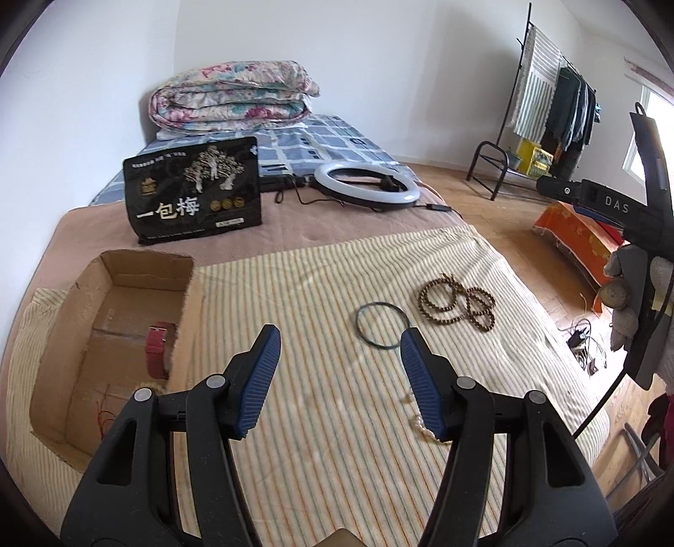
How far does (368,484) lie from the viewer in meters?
0.171

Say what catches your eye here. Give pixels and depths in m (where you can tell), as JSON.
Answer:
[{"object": "bangle", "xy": [381, 325]}, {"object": "red strap", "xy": [156, 351], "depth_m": 0.181}, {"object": "box", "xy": [105, 336]}]

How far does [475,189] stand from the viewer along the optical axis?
1.733 meters

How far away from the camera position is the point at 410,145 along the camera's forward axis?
5.795 feet

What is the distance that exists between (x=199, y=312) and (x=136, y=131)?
3.217 ft

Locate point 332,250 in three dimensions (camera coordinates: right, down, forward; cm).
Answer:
(-0.9, -2.2, 40.4)

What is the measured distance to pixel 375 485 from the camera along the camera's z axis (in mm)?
170

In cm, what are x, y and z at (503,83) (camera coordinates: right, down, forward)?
(140.3, -153.7, 145.0)

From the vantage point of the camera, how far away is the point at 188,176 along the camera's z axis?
347 mm

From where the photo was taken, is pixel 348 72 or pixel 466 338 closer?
pixel 466 338

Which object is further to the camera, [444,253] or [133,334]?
[444,253]

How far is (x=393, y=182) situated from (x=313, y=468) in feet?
1.933

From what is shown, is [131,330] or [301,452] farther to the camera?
[131,330]

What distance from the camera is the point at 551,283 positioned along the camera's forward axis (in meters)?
0.999

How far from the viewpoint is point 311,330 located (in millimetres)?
293

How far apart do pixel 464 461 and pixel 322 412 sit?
20.7 cm

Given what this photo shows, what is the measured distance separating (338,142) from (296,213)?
2.058ft

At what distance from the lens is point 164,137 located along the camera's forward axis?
83.3 centimetres
